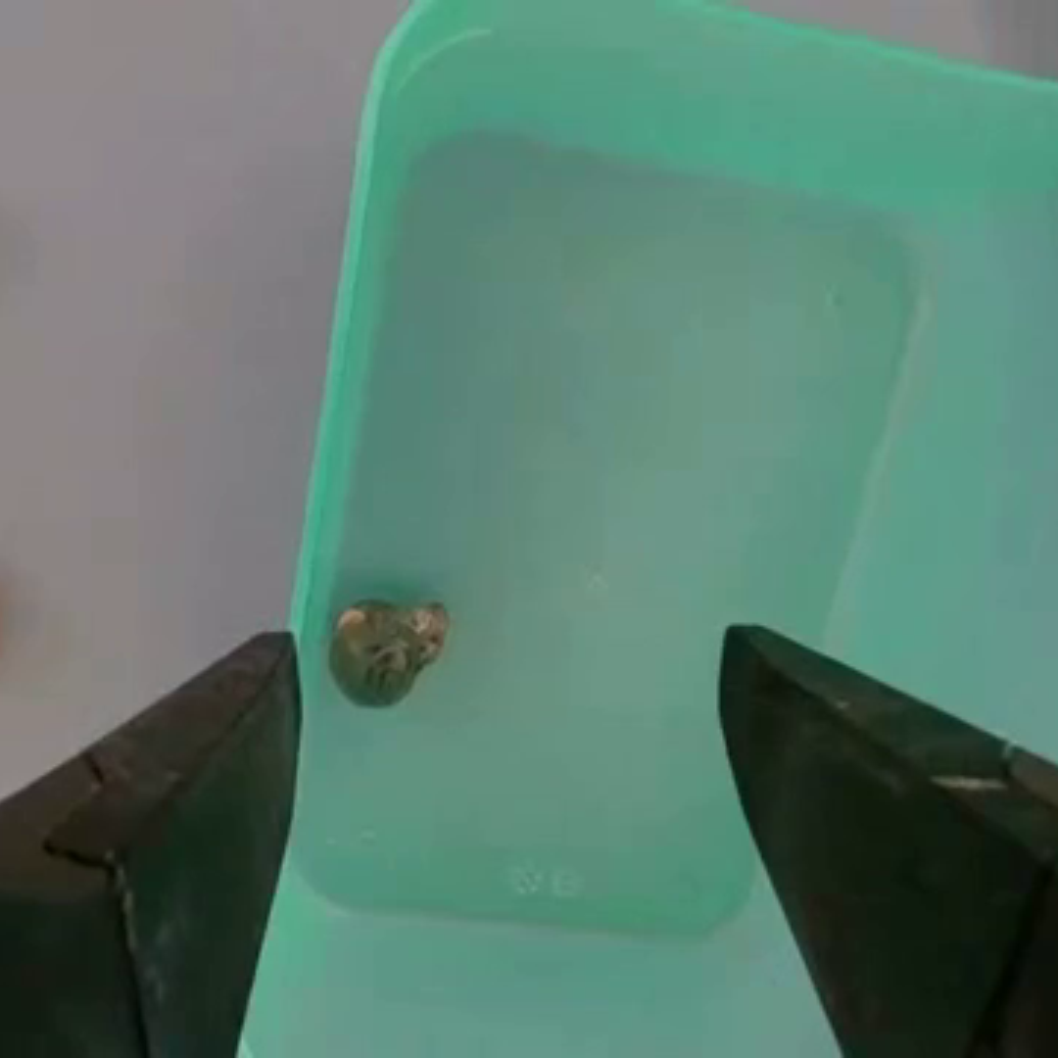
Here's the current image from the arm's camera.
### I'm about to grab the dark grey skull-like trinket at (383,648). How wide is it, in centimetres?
About 2.3 centimetres, judging by the image.

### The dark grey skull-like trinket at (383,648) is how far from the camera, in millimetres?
The camera is 194 millimetres from the dark grey skull-like trinket at (383,648).

